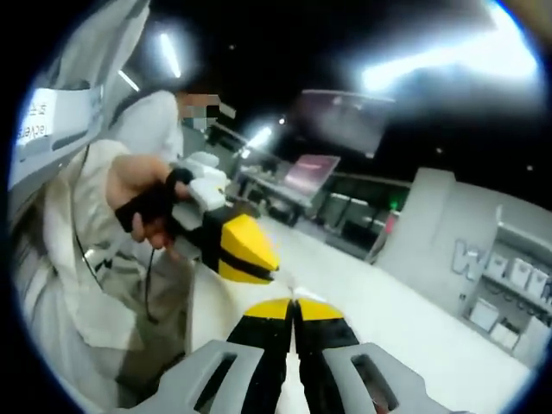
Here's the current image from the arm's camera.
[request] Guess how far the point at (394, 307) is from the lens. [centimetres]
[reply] It's about 34.0 centimetres away.
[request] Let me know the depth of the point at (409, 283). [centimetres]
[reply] Depth: 191.3 centimetres.
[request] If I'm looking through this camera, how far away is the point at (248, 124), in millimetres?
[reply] Depth: 4148 millimetres.
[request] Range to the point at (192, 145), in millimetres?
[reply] Depth: 3414 millimetres.
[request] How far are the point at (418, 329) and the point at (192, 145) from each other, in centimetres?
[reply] Estimated: 408.9 centimetres.
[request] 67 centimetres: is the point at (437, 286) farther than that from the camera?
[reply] yes
